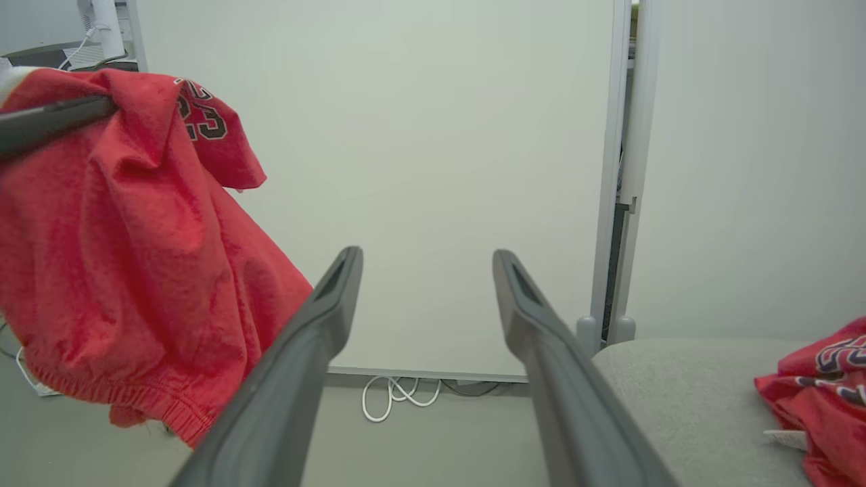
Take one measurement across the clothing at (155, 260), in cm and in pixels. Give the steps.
Actual size ≈ 18.2 cm
Opposite edges: (155, 74), (155, 418)
Size in the image = 418 - 74 = 344 px
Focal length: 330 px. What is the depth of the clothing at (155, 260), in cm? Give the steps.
Distance = focal length · actual size / size in the image = 330 · 18.2 / 344 = 17.5 cm
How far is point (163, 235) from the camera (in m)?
0.159
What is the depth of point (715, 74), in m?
0.557
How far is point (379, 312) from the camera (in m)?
0.801
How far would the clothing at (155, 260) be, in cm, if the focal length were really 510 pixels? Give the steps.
Distance = focal length · actual size / size in the image = 510 · 18.2 / 344 = 27.0 cm
